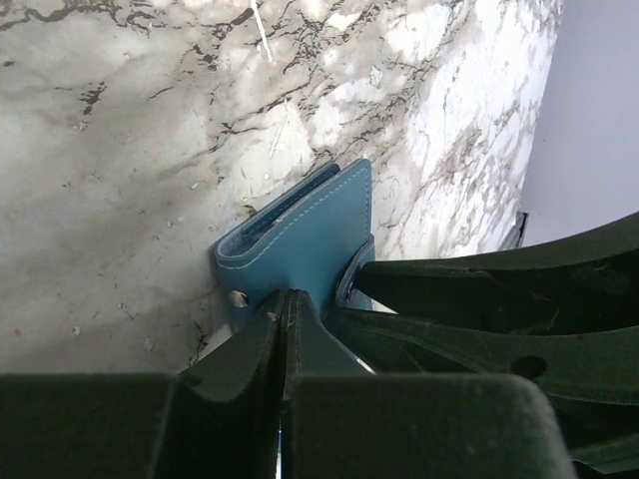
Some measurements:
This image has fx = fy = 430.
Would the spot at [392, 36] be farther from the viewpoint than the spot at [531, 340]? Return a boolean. True
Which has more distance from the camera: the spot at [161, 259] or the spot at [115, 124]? The spot at [161, 259].
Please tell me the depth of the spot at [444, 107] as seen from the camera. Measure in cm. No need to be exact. 28 cm.
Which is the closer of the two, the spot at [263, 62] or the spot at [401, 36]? The spot at [263, 62].
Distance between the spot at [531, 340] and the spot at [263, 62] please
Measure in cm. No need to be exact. 11 cm.
